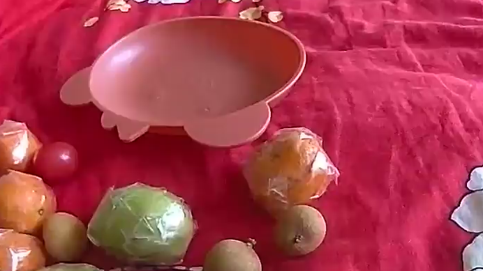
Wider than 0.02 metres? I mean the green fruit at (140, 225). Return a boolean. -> True
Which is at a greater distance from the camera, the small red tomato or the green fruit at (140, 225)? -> The small red tomato.
